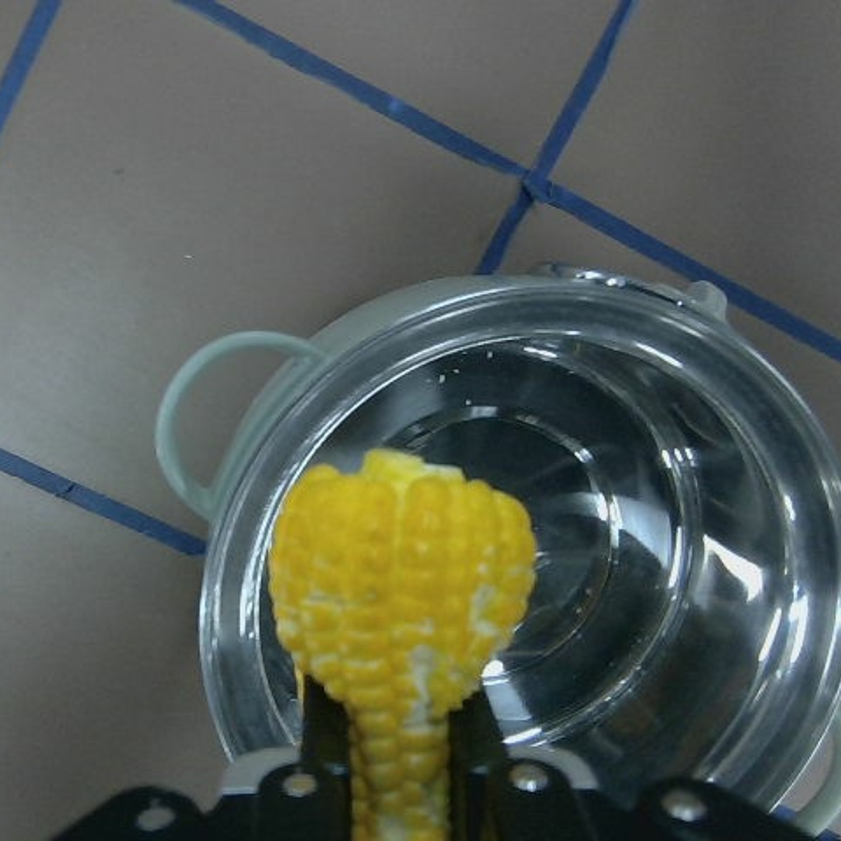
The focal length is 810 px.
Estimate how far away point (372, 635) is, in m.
0.14
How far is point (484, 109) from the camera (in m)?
0.39
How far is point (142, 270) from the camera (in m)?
0.39
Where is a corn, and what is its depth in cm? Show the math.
Location: (400, 559)
Endpoints: (275, 609), (479, 679)
Span in pixels = √((479 − 275)² + (679 − 609)²) = 216 px
Real span ≈ 3.9 cm
Distance from the camera = focal length × real span ÷ span in pixels = 810 × 3.9 ÷ 216 = 14.6 cm
